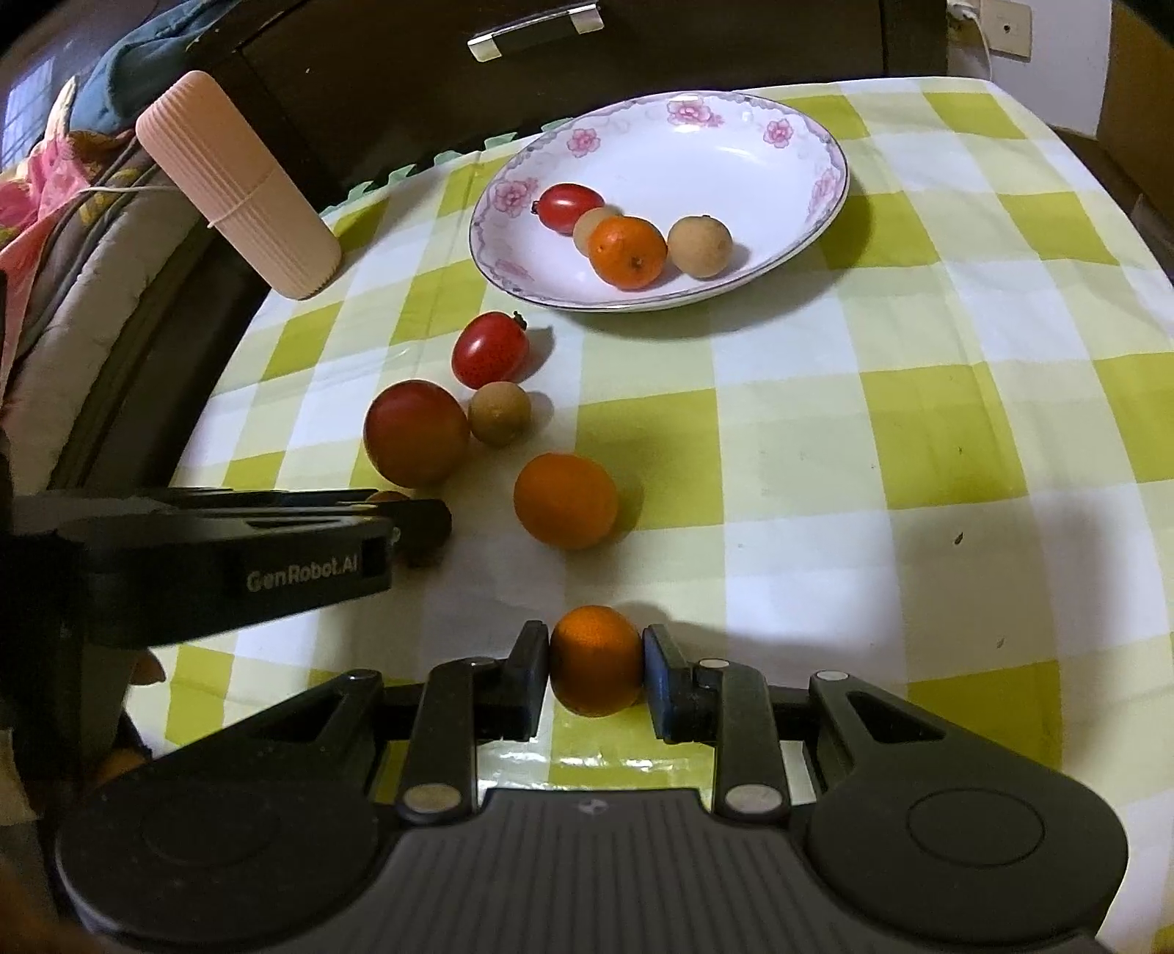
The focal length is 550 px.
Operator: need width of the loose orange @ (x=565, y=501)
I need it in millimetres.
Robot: Roughly 36mm.
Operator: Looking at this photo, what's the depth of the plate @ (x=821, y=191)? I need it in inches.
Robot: Roughly 7.6in.
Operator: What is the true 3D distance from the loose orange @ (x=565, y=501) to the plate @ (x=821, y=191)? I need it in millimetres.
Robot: Roughly 174mm.
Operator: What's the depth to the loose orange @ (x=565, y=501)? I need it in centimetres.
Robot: Roughly 17.4cm.
